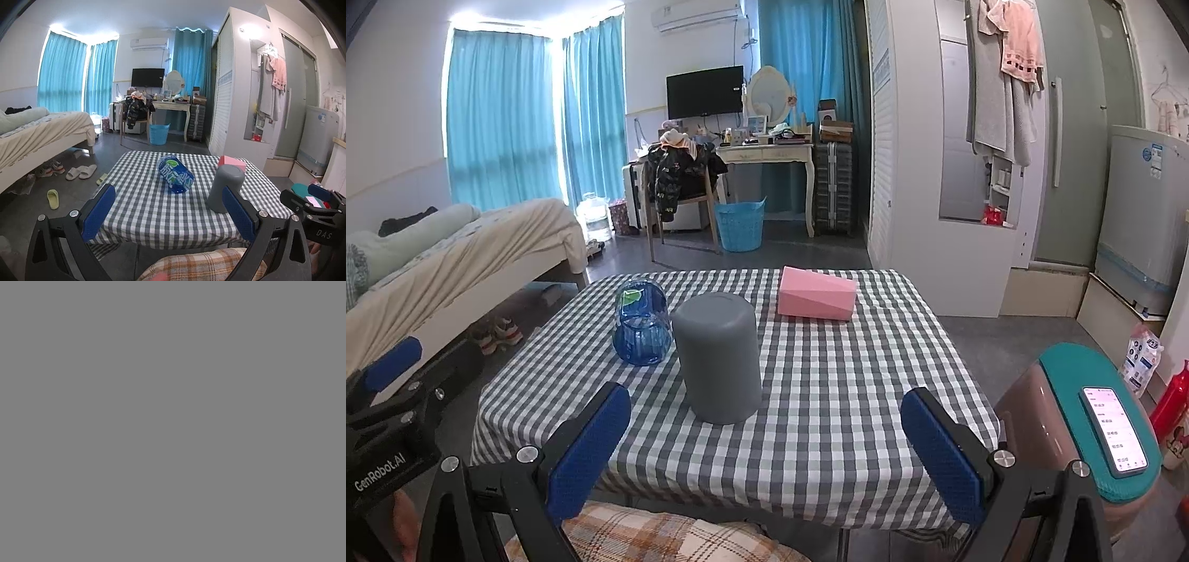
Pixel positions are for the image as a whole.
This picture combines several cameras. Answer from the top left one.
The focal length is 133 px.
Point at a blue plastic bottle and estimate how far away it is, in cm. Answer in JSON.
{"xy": [175, 176], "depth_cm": 31.1}
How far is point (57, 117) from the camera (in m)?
1.072
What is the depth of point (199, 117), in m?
2.329
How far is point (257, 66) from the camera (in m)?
0.980
